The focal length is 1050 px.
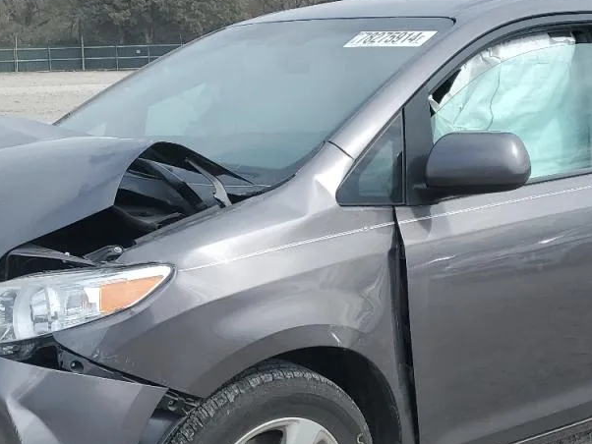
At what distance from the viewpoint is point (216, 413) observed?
2.80m

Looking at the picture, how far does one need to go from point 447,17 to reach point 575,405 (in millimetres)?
1463

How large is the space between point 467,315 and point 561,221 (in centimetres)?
53

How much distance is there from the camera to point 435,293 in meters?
3.26

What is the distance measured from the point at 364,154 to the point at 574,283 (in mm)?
943

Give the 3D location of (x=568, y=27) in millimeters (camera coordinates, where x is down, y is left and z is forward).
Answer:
(-714, -1003, 3899)

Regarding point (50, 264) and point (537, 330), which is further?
point (537, 330)

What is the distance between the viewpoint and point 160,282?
9.09 feet

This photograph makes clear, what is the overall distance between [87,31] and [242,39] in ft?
205

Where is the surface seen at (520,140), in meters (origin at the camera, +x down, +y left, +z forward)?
(-0.25, -0.69, 3.25)

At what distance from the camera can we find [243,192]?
10.3ft

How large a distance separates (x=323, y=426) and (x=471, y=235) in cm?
80

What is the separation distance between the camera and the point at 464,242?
3.33 metres

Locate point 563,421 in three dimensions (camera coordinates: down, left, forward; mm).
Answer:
(730, -981, 3767)

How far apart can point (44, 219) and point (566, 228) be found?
5.77 feet

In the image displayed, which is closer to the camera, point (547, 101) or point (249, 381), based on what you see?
point (249, 381)

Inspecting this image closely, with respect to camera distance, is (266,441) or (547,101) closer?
(266,441)

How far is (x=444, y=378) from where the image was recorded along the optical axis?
3320 millimetres

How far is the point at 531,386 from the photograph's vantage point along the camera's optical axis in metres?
3.58

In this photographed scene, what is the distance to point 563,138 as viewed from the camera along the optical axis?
377cm

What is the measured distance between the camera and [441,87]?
3.47 m
